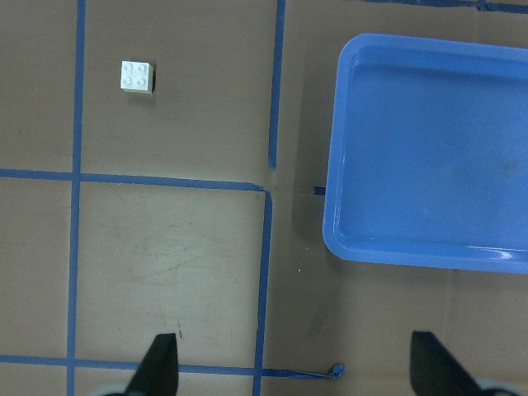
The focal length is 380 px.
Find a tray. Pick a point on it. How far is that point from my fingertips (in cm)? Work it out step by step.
Where the fingertips would meet: at (295, 336), depth: about 16.0 cm
Tray: at (427, 179), depth: about 47.8 cm
Forward = object depth - fingertip depth = 47.8 - 16.0 = 31.8 cm
Right of the fingertips: about 19.0 cm
Down from the fingertips: about -8.3 cm
Distance = sqrt(forward^2 + right^2 + down^2) = sqrt(31.8^2 + 19.0^2 + (-8.3)^2) = 38.0 cm
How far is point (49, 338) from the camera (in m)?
0.488
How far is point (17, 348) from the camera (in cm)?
48.8
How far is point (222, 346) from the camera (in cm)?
49.2
